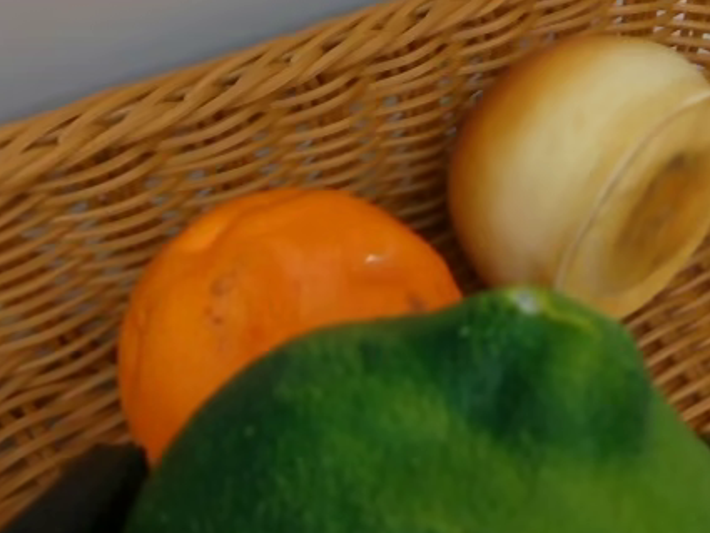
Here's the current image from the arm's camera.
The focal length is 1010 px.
Could you estimate how far the lime at (x=443, y=487) is from the camera? Roughly is fine. -> 79 millimetres
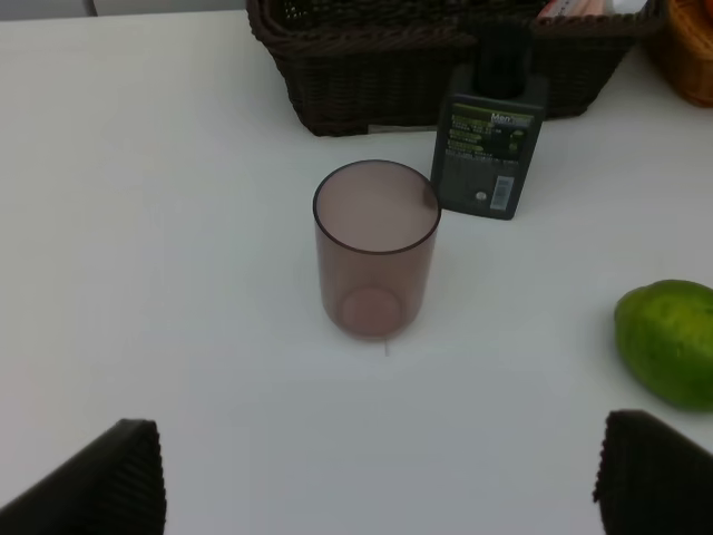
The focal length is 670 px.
Could you estimate how far the pump bottle at (x=490, y=156) is from the camera? Roughly is fine. -> 438 millimetres
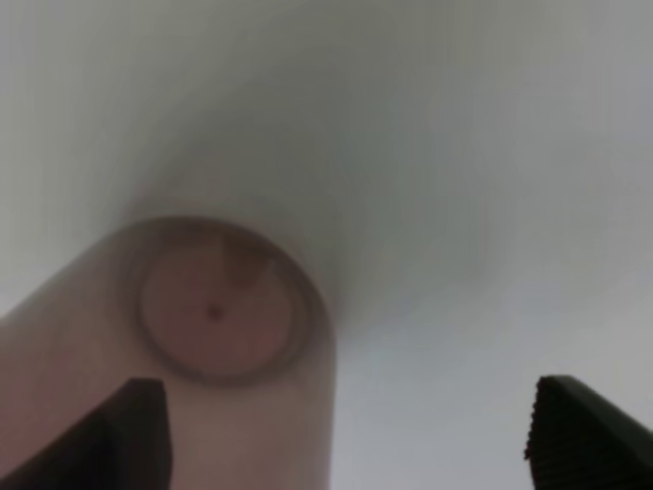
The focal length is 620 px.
Could you estimate how far the cup at (x=219, y=311) is from the camera? Roughly is fine. -> 155 millimetres
